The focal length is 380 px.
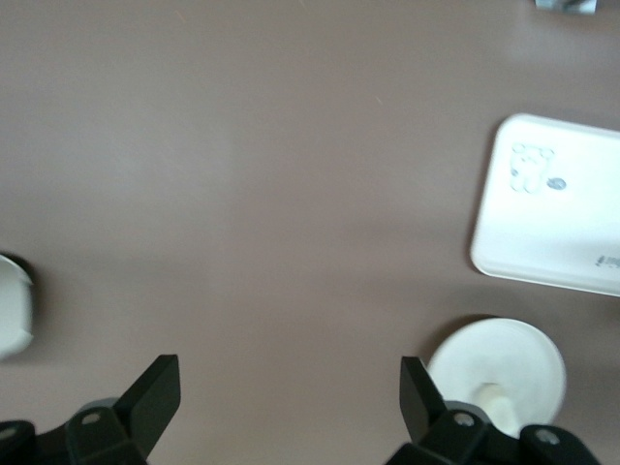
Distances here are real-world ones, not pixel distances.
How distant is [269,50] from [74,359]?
1.643 ft

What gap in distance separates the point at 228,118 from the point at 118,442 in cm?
45.4

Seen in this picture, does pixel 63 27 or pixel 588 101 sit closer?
pixel 63 27

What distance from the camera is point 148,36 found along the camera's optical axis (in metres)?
0.47

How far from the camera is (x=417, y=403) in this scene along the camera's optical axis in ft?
0.41

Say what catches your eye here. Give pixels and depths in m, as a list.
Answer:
- plate (523, 354): 0.543 m
- bun (491, 394): 0.534 m

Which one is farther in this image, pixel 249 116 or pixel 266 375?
pixel 266 375

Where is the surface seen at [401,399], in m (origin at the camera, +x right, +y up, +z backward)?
(0.036, -0.066, -0.151)

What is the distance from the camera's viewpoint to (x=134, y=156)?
49.2 centimetres

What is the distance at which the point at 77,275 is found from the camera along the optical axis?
1.669 ft

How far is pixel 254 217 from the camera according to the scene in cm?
50.8

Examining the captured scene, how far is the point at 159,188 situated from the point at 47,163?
0.15 metres

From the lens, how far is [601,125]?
50.8cm

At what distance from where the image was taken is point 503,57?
0.49 meters

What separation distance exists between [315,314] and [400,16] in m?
0.41

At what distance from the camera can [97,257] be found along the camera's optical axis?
507mm

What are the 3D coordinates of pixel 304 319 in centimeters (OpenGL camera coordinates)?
(-1.2, -11.6, -52.8)
